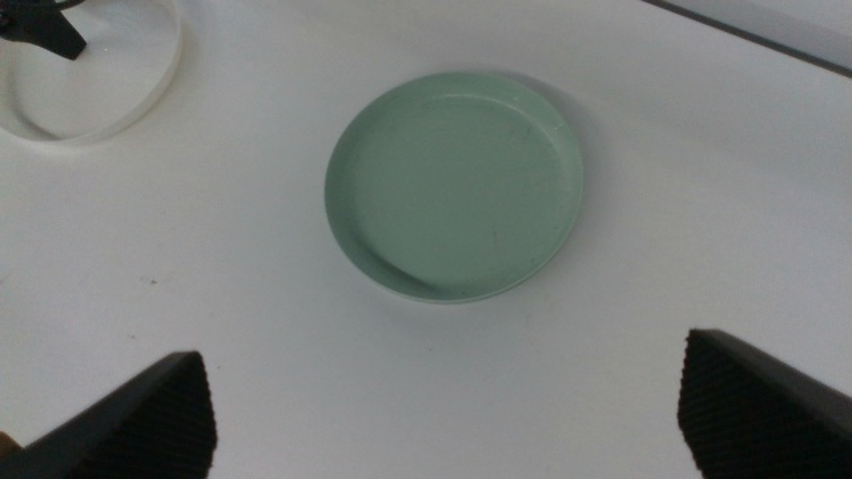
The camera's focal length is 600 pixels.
Question: how far the cream bowl at (92, 77) from the green bowl at (455, 184)
1. 156.6 centimeters
2. 15.7 centimeters
3. 33.7 centimeters
4. 72.7 centimeters
Answer: 3. 33.7 centimeters

Question: Not the length, the width: how wide is the green bowl at (455, 184)?
1. 18.4 centimeters
2. 12.8 centimeters
Answer: 1. 18.4 centimeters

Question: Which is at a greater distance from the camera, the cream bowl at (92, 77) or the green bowl at (455, 184)?
1. the green bowl
2. the cream bowl
Answer: 2. the cream bowl

